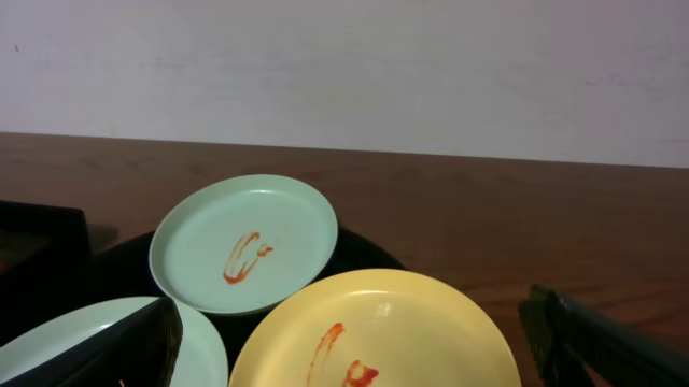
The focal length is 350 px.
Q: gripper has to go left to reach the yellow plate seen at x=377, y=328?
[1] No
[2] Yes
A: [1] No
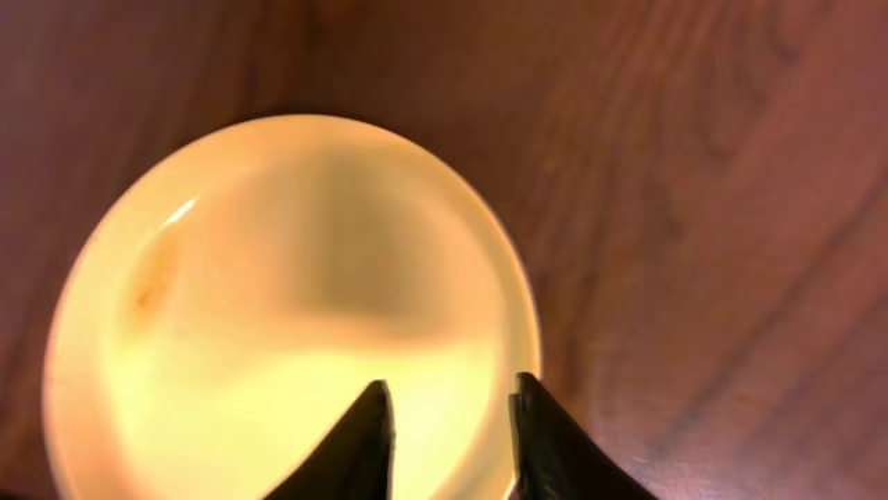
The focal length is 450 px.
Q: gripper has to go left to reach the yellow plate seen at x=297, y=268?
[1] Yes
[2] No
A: [1] Yes
